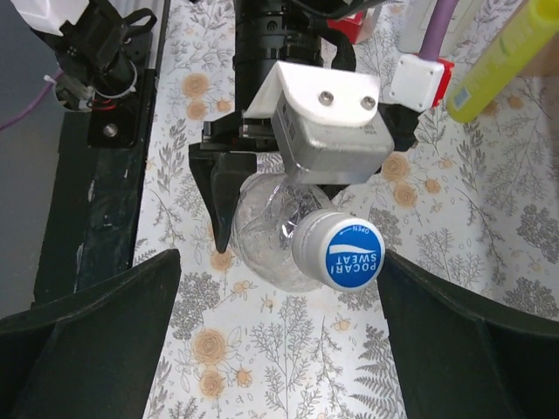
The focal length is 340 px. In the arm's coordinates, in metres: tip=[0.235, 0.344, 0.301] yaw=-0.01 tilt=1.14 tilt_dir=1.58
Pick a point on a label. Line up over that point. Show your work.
Label: at (354, 253)
Spot straight below the gripper: (278, 263)
Gap right in the picture: about 0.030 m
Gap up in the picture: about -0.002 m
Picture right, in the arm's axes = (cos(yaw), sin(yaw)) = (cos(-0.01), sin(-0.01)) = (1.000, -0.010)
Picture up, in the arm's axes = (-sin(yaw), cos(yaw)) = (0.010, 1.000)
Move = gap right * picture right + gap up * picture up = 0.030 * (1.000, -0.010) + (-0.002) * (0.010, 1.000) = (0.030, -0.002) m
New position = tip + move = (0.235, 0.344) + (0.030, -0.002) = (0.265, 0.342) m
Length of the move = sqrt(0.030^2 + (-0.002)^2) = 0.030 m
Lined up to begin with (within 0.02 m)? 0.030 >= 0.02, so no
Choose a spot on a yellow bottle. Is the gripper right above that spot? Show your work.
Yellow bottle: at (534, 25)
Spot straight below the gripper: (278, 263)
Gap right in the picture: about 0.229 m
Gap up in the picture: about 0.226 m
Picture right, in the arm's axes = (cos(yaw), sin(yaw)) = (cos(-0.01), sin(-0.01)) = (1.000, -0.010)
Picture up, in the arm's axes = (-sin(yaw), cos(yaw)) = (0.010, 1.000)
Move = gap right * picture right + gap up * picture up = 0.229 * (1.000, -0.010) + 0.226 * (0.010, 1.000) = (0.231, 0.224) m
New position = tip + move = (0.235, 0.344) + (0.231, 0.224) = (0.466, 0.568) m
Length of the move = sqrt(0.231^2 + 0.224^2) = 0.322 m
Lined up (within 0.02 m)? 0.322 >= 0.02, so no
